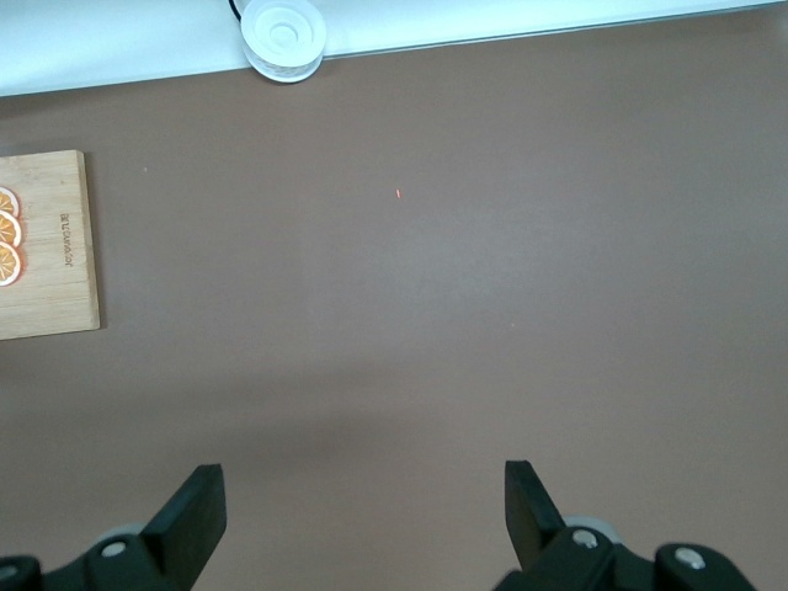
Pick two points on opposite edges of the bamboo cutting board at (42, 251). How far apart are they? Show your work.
Physical size: about 24.0 cm
Edge pixels: (33, 154), (50, 334)
Size in pixels = sqrt((50 - 33)^2 + (334 - 154)^2) = 181 px
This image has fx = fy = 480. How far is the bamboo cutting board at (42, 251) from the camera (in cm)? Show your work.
Distance from the camera = focal length * physical size / size in pixels = 480 * 24.0 / 181 = 63.6 cm
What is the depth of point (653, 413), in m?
0.63
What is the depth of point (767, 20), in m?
0.64
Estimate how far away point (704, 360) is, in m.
0.63
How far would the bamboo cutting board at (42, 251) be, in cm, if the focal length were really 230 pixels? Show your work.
Distance from the camera = focal length * physical size / size in pixels = 230 * 24.0 / 181 = 30.5 cm
